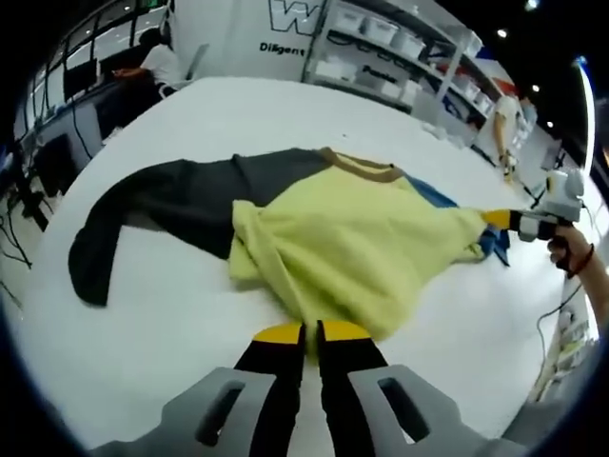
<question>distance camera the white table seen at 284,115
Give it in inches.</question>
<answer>Depth: 15 in.</answer>
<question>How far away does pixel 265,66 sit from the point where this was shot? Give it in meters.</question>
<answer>The camera is 1.74 m from pixel 265,66.</answer>
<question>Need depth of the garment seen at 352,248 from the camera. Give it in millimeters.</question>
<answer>Somewhere near 137 mm.</answer>
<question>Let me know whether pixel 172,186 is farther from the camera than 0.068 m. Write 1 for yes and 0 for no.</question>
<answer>1</answer>
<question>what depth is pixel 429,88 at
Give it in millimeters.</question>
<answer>About 1970 mm from the camera.</answer>
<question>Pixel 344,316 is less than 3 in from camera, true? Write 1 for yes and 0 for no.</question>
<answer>0</answer>
